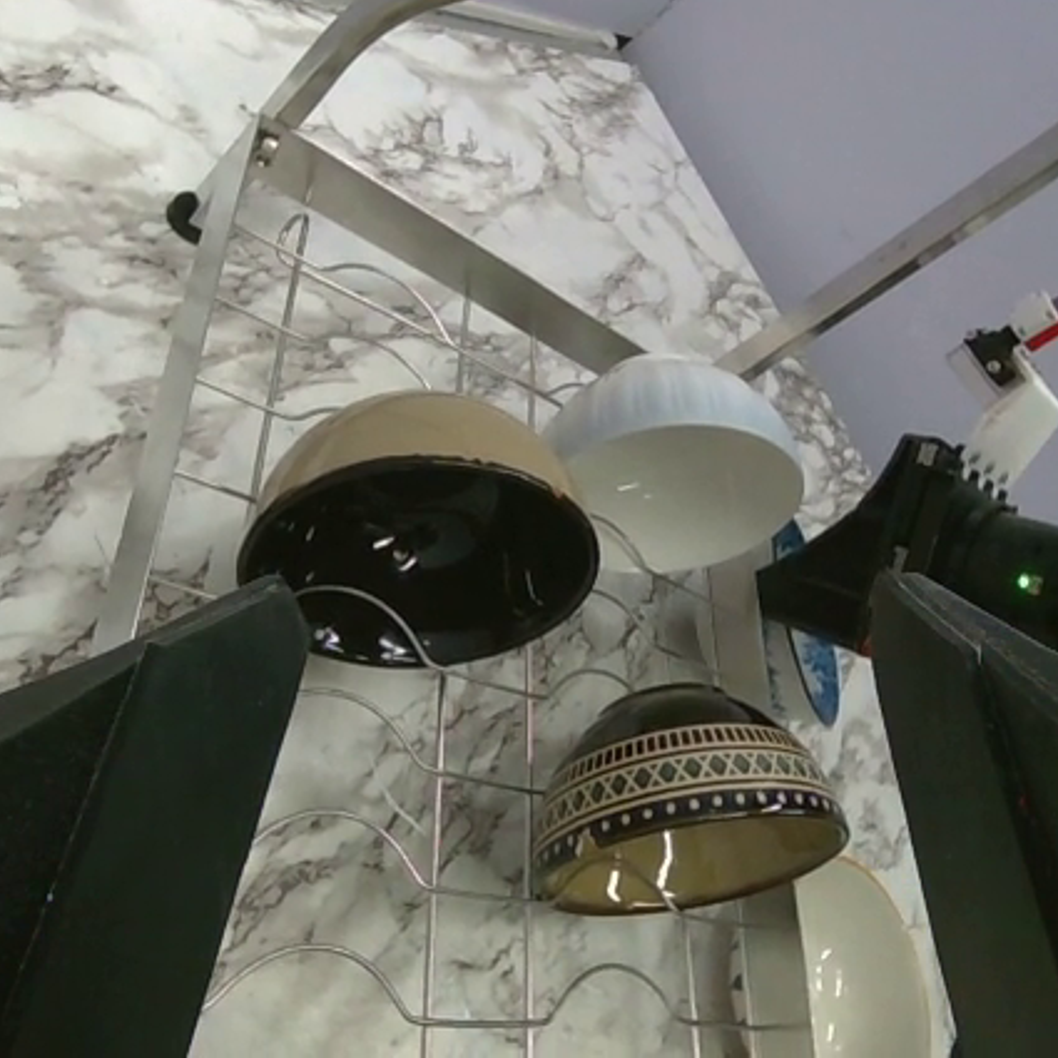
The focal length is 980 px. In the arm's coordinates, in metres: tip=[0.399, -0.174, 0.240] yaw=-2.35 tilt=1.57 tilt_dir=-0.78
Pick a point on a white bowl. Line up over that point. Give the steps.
White bowl: at (680, 459)
Where the gripper would land: (48, 910)
Offset right in the image ≈ 0.139 m
Offset up in the image ≈ 0.174 m
Image right, in the arm's axes = (cos(yaw), sin(yaw)) = (cos(-2.35), sin(-2.35)) = (-0.703, -0.711)
Image up, in the arm's axes = (-sin(yaw), cos(yaw)) = (0.711, -0.703)
Move = offset right × image right + offset up × image up = 0.139 × (-0.703, -0.711) + 0.174 × (0.711, -0.703) = (0.026, -0.221) m
New position = tip + move = (0.399, -0.174) + (0.026, -0.221) = (0.425, -0.395) m
Distance to move = √(0.026² + (-0.221)²) = 0.223 m
Lined up already (within 0.02 m)? 0.223 ≥ 0.02, so no
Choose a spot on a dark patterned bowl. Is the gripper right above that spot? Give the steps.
Dark patterned bowl: at (685, 797)
Where the gripper would land: (48, 910)
Offset right in the image ≈ 0.136 m
Offset up in the image ≈ 0.035 m
Image right, in the arm's axes = (cos(yaw), sin(yaw)) = (cos(-2.35), sin(-2.35)) = (-0.703, -0.711)
Image up, in the arm's axes = (-sin(yaw), cos(yaw)) = (0.711, -0.703)
Move = offset right × image right + offset up × image up = 0.136 × (-0.703, -0.711) + 0.035 × (0.711, -0.703) = (-0.071, -0.121) m
New position = tip + move = (0.399, -0.174) + (-0.071, -0.121) = (0.328, -0.295) m
Distance to move = √((-0.071)² + (-0.121)²) = 0.140 m
Lined up (within 0.02 m)? 0.140 ≥ 0.02, so no
